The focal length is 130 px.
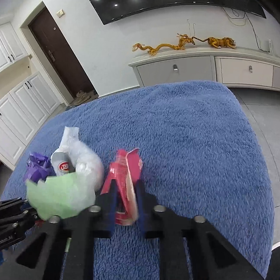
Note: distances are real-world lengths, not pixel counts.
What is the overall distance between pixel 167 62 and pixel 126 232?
97.8 cm

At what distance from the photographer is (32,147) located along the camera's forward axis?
0.319 meters

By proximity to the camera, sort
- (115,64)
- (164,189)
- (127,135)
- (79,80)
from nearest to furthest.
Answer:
1. (164,189)
2. (127,135)
3. (115,64)
4. (79,80)

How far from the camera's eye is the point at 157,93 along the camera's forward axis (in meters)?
0.249

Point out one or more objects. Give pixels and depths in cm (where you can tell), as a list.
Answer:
- green sheet [59, 193]: 10.0 cm
- clear bag [83, 159]
- purple wrapper [36, 166]: 16.7 cm
- red label [62, 165]: 14.9 cm
- pink-red wrapper [126, 172]: 12.5 cm

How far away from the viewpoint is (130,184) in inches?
4.39

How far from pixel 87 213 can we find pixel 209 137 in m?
0.149

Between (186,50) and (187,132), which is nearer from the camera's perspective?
(187,132)

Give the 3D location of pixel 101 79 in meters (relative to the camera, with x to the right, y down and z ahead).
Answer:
(-0.407, -0.682, 1.314)

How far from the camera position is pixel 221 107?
0.568 feet

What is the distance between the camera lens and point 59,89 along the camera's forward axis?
76.48 inches

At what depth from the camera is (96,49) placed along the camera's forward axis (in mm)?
1040

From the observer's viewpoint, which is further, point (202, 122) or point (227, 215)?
point (202, 122)

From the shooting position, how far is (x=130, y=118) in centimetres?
22.3

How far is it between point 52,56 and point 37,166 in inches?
97.53

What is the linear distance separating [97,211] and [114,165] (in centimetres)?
6.5

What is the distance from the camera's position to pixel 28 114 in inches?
58.60

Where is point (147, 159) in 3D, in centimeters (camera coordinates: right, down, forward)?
(0.8, 2.3, 15.6)
